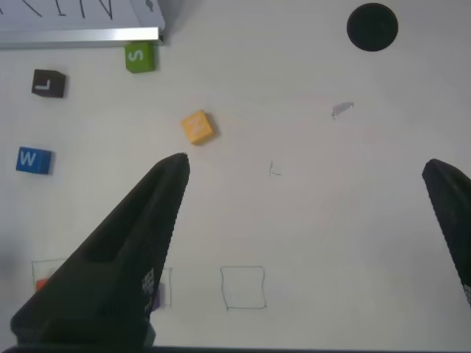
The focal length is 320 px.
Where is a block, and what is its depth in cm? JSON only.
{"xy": [48, 83], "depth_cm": 37.8}
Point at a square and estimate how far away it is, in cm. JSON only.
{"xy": [242, 278], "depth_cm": 36.4}
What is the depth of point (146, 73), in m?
0.39
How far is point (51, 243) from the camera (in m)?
0.38
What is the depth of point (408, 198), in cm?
35.7
